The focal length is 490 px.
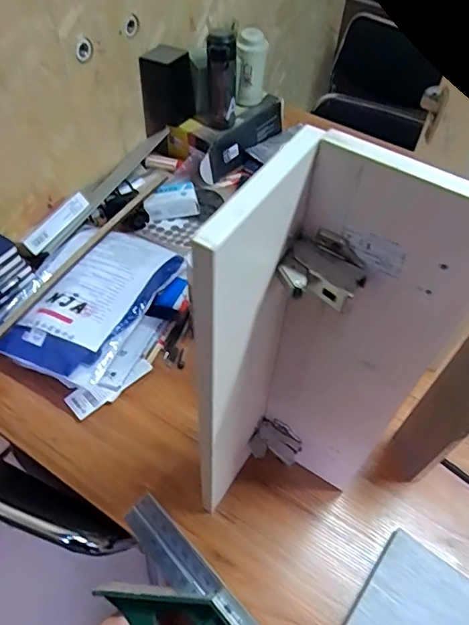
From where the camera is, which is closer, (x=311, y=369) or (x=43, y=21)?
(x=311, y=369)

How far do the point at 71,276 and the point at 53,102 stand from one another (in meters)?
0.374

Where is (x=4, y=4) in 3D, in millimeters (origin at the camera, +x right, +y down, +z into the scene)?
(-391, -525, 830)

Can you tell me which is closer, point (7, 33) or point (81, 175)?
point (7, 33)

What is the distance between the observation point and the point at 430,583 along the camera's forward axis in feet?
2.243

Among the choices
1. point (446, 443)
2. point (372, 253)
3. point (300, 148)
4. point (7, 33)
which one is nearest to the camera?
point (300, 148)

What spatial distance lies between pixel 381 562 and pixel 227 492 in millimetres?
245

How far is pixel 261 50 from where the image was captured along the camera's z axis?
1.197 m

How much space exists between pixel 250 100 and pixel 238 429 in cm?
93.7

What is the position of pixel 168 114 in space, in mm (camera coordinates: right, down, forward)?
(-164, -493, 1215)

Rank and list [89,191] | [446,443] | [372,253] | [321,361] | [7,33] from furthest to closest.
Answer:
[89,191]
[7,33]
[446,443]
[321,361]
[372,253]

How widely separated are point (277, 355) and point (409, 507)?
37.1cm

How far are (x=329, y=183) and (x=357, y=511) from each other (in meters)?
0.566

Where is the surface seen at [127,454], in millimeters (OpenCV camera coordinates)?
(-176, 234, 806)

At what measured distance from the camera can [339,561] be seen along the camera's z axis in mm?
719

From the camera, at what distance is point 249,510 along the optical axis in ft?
2.496

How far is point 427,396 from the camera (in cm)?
70.5

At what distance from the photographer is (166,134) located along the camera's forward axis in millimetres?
1224

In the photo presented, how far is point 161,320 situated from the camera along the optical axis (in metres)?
0.937

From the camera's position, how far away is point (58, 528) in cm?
70.4

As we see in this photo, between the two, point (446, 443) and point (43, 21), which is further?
point (43, 21)

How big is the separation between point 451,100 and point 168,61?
2.537 ft

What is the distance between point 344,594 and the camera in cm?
68.8
